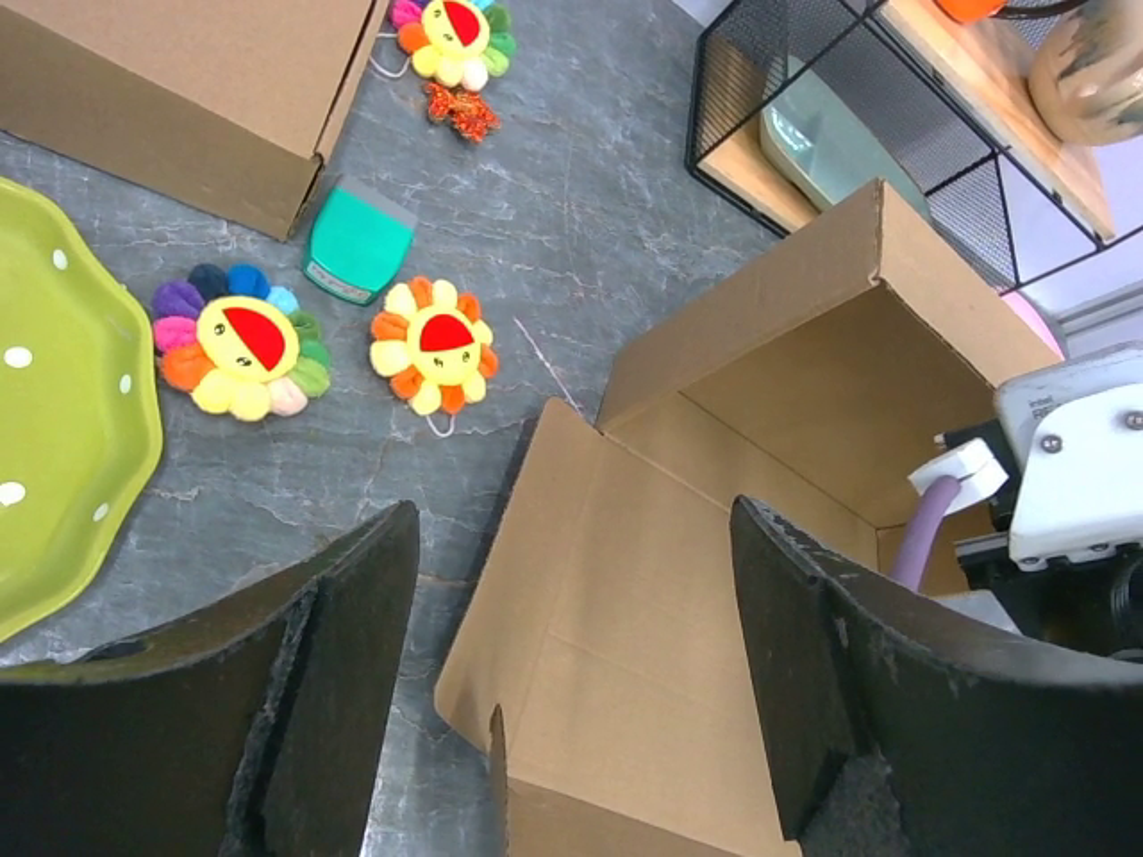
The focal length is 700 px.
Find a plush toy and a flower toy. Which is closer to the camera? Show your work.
Plush toy: at (458, 43), depth ≈ 40.1 cm
Flower toy: at (247, 356), depth ≈ 28.0 cm
Compare the depths: 28.0 < 40.1
Answer: flower toy
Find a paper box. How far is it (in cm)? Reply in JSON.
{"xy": [804, 384], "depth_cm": 40.3}
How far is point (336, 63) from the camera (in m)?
0.295
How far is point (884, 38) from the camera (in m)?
0.427
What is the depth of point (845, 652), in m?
0.086
